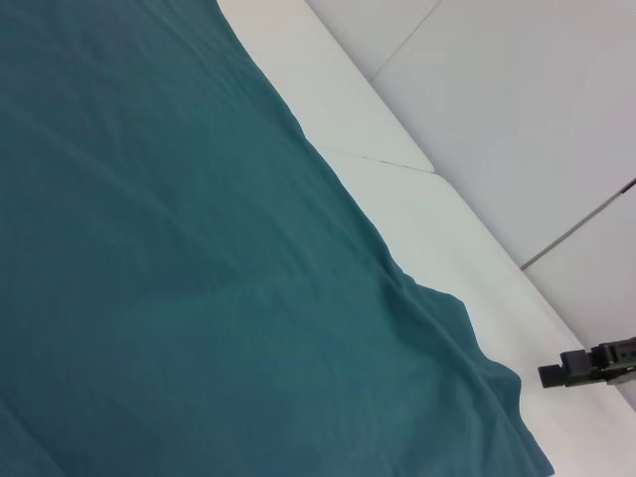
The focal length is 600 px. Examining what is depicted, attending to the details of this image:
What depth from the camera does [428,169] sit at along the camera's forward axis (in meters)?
0.868

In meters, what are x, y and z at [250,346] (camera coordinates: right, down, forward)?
(-0.035, 0.060, 0.349)

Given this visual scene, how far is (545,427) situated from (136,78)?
17.94 inches

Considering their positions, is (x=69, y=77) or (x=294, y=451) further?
(x=69, y=77)

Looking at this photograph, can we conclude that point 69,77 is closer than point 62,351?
No

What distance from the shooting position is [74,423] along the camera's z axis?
0.246 meters

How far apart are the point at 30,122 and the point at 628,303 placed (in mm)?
713

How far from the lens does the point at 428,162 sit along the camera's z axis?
0.892 metres

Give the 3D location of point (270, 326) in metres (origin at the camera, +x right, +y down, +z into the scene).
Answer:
(-0.025, 0.052, 0.373)

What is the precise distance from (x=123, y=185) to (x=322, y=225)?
0.624ft

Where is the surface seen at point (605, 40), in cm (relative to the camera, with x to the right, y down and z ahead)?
(37.1, -25.5, 77.1)

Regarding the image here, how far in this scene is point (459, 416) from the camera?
1.426 ft

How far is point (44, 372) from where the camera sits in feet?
0.828

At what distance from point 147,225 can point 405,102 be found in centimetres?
66.1

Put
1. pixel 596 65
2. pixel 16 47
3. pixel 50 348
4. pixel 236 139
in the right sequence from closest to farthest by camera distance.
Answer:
pixel 50 348 → pixel 16 47 → pixel 236 139 → pixel 596 65

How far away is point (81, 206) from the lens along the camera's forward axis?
33.3 cm

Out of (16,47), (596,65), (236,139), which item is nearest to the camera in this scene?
(16,47)

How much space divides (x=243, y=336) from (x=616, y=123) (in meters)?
0.631

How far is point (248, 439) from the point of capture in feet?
0.992

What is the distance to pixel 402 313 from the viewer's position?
1.611ft

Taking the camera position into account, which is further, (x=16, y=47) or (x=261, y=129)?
(x=261, y=129)

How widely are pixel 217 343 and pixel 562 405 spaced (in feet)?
1.380

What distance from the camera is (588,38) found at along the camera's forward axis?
782 mm
